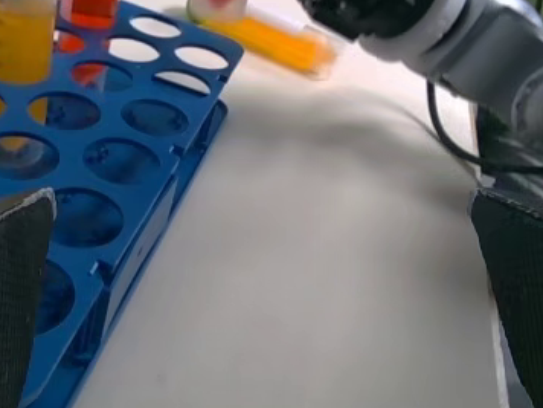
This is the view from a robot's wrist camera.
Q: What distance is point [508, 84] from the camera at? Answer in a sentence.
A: Relative to the camera, point [508, 84] sits at a depth of 13.0 in.
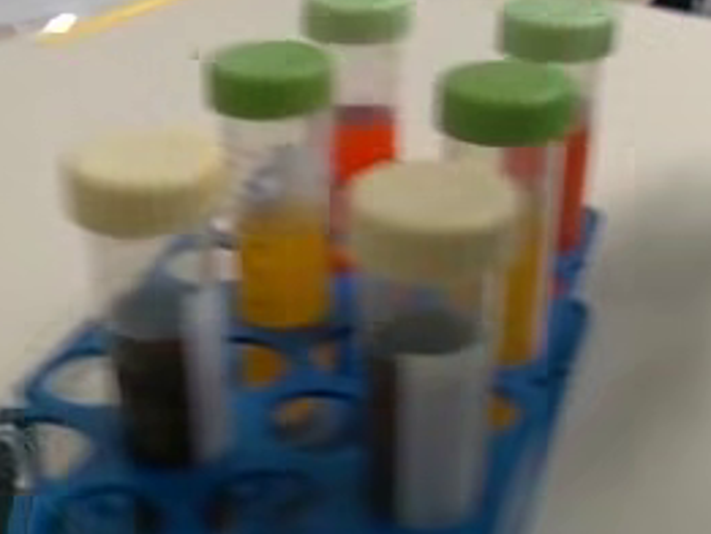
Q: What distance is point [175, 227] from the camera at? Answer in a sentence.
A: Relative to the camera, point [175, 227] sits at a depth of 8.8 in.
